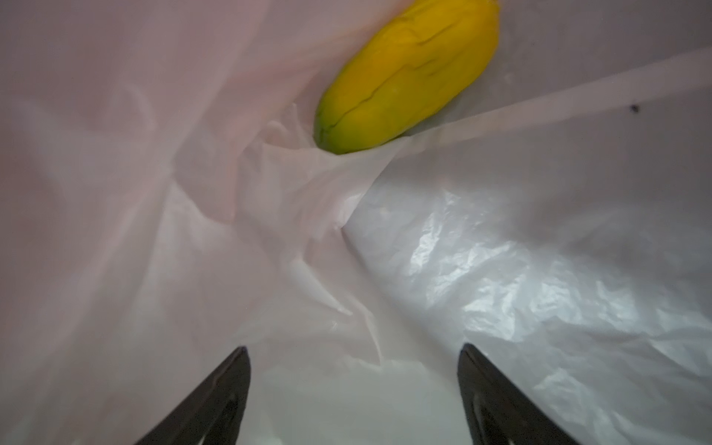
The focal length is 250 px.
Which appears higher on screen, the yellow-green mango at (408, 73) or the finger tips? The yellow-green mango at (408, 73).
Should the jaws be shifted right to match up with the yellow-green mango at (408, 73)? Yes.
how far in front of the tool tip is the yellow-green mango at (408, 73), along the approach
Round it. 8 centimeters.
